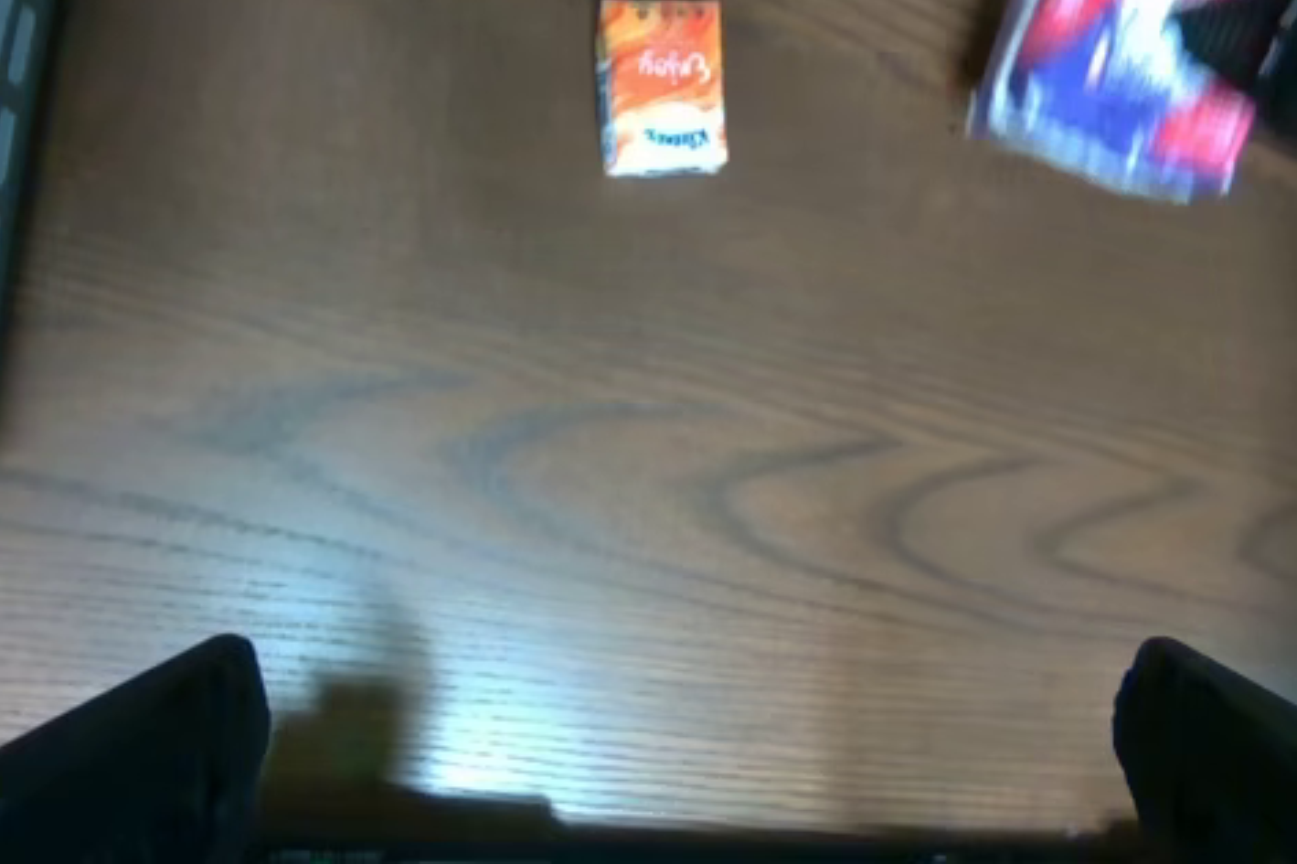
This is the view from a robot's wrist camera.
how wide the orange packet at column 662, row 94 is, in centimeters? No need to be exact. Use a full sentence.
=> A grasp on the orange packet at column 662, row 94 requires a jaw opening of about 5cm.
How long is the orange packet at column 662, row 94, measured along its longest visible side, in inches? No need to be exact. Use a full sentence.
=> Lengthwise, the orange packet at column 662, row 94 comes in at around 3in.
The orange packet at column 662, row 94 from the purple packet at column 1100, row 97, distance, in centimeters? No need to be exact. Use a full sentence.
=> As the crow flies, the orange packet at column 662, row 94 to the purple packet at column 1100, row 97 is 22cm.
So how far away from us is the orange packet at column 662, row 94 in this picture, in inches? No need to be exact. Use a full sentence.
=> From the lens, the orange packet at column 662, row 94 is about 15in away.
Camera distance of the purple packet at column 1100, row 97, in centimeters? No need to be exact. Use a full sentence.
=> The z-distance from the camera to the purple packet at column 1100, row 97 is 44cm.
